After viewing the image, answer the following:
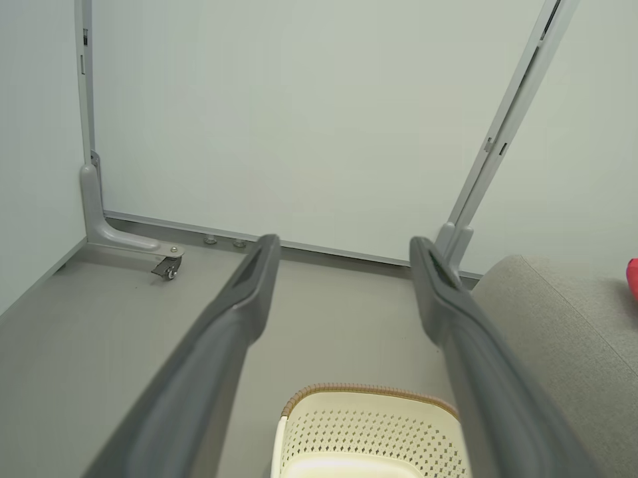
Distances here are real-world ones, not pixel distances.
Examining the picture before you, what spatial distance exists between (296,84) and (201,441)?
2.596 ft

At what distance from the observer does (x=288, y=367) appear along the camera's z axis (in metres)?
0.685

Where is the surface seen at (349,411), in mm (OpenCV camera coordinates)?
(48, 272, 515)

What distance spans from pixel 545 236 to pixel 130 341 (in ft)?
3.838

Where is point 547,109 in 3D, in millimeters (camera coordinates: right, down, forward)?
(598, -341, 801)

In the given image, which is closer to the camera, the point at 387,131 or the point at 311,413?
the point at 311,413

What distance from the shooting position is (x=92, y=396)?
21.65 inches

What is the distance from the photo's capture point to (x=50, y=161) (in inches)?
22.77

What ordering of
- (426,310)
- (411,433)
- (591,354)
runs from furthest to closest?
(411,433) > (591,354) > (426,310)

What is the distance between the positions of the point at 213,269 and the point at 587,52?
110.5 centimetres

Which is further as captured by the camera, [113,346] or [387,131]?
[387,131]

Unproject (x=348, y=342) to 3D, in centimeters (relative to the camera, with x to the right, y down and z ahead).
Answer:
(7.2, 24.7, 78.1)

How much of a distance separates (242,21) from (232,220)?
0.479 m

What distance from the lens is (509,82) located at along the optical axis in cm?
76.7

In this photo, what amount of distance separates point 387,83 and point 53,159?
0.700 metres

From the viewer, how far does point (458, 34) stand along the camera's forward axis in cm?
70.8

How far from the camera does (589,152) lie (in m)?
0.863

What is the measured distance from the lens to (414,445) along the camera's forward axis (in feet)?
1.779

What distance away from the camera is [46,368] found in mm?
572

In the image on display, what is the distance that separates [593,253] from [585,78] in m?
0.594

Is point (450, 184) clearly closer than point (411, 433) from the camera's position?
No

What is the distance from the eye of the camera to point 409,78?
750mm

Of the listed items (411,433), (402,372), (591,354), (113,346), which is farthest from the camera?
(402,372)
